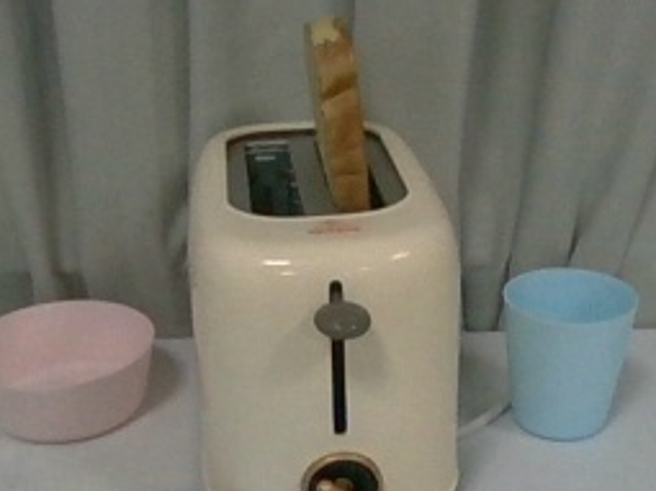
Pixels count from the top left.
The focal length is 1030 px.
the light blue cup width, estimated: 6.5 cm.
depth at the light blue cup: 57.2 cm.
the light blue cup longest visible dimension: 10.4 cm.
